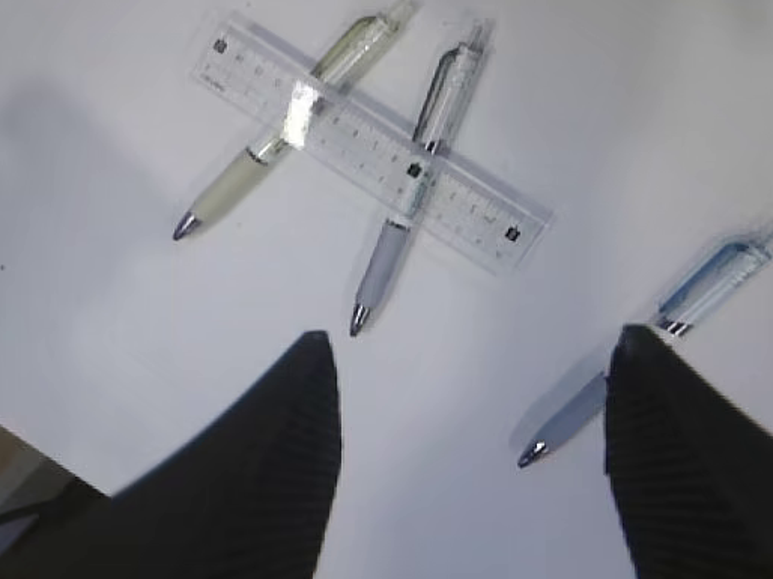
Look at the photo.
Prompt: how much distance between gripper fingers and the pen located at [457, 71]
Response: 207 millimetres.

